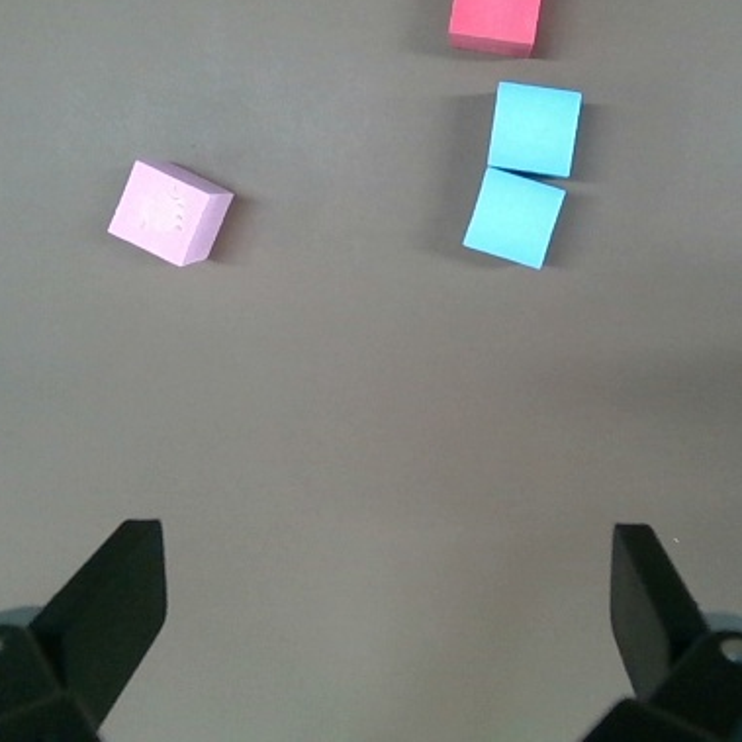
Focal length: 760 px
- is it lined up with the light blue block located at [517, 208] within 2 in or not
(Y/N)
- N
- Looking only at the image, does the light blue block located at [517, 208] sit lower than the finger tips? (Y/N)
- N
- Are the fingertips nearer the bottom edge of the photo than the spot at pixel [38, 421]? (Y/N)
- Y
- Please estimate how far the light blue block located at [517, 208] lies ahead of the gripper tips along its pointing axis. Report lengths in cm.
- about 39.8 cm
